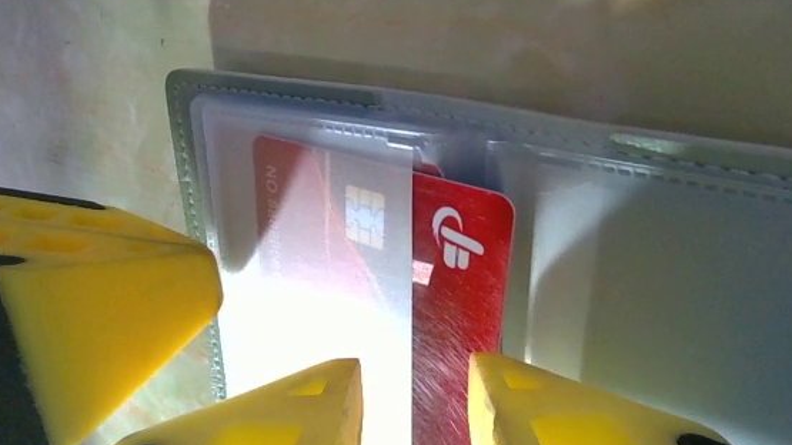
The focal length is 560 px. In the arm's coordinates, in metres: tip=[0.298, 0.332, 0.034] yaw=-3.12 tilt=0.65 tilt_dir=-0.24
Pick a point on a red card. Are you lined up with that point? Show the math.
Red card: pixel (458, 236)
Where the gripper would land if lowered vertically: (442, 357)
Offset right in the image ≈ 0.004 m
Offset up in the image ≈ 0.025 m
Image right, in the arm's axes = (cos(yaw), sin(yaw)) = (cos(-3.12), sin(-3.12)) = (-1.000, -0.022)
Image up, in the arm's axes = (-sin(yaw), cos(yaw)) = (0.022, -1.000)
Move = offset right × image right + offset up × image up = 0.004 × (-1.000, -0.022) + 0.025 × (0.022, -1.000) = (-0.003, -0.025) m
Goal = tip + move = (0.298, 0.332) + (-0.003, -0.025) = (0.295, 0.307) m
Distance to move = √((-0.003)² + (-0.025)²) = 0.025 m
Lined up (within 0.02 m)? 0.025 ≥ 0.02, so no
